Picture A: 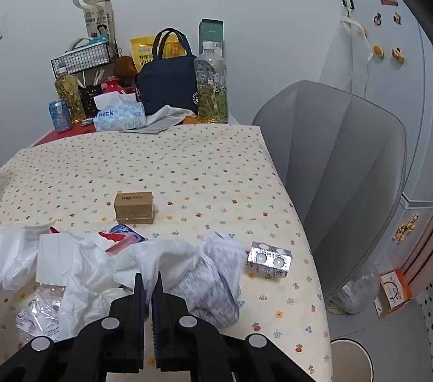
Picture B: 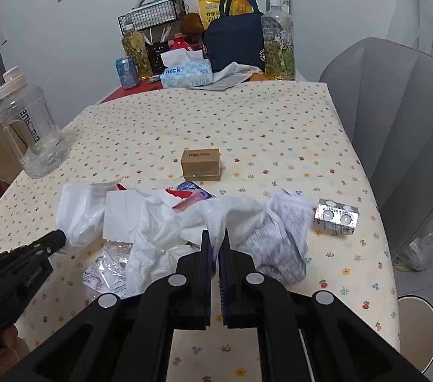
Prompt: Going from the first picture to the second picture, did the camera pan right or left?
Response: left

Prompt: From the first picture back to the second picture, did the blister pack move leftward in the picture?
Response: no

